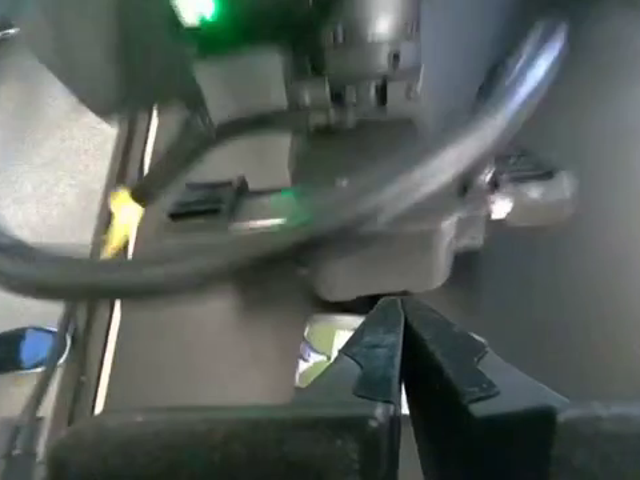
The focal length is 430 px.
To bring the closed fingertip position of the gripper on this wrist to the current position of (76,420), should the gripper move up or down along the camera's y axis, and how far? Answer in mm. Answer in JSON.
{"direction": "down", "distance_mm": 76}

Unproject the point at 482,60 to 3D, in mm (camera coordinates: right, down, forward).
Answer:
(117, -130, 304)

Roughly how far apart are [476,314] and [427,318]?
0.17 metres

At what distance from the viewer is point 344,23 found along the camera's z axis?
0.469 feet

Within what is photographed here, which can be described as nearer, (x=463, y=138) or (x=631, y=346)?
(x=463, y=138)

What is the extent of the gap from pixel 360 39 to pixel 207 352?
7.21 inches

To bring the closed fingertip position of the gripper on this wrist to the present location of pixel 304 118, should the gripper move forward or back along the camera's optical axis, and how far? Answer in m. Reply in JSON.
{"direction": "forward", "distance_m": 0.054}

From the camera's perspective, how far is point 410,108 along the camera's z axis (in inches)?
5.97

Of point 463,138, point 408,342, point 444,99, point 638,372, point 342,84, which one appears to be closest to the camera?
point 408,342

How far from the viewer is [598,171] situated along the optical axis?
0.884 ft

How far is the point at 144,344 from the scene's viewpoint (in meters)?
0.25

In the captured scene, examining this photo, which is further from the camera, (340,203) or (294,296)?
(294,296)

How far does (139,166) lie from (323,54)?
0.19 m

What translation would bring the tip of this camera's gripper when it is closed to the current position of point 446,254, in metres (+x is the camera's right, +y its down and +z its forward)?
(0.019, -0.015, 0.029)

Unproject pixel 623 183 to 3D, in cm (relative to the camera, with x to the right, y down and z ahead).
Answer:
(19.9, -3.7, 26.6)

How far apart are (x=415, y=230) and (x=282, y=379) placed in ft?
0.48

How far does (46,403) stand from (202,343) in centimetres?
8.5

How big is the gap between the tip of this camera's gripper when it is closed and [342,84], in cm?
8.7

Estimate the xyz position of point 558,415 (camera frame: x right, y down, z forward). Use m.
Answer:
(0.020, 0.015, 0.035)

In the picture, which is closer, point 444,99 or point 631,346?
point 631,346

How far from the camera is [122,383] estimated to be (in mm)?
246

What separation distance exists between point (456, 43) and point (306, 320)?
22.8 cm

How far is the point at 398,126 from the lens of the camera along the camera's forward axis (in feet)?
0.50

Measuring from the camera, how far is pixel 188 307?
10.19 inches

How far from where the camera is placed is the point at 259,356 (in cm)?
24.6

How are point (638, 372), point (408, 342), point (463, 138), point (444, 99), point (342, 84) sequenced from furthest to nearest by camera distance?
point (444, 99) > point (638, 372) > point (342, 84) > point (463, 138) > point (408, 342)

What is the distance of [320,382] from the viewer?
6.5cm
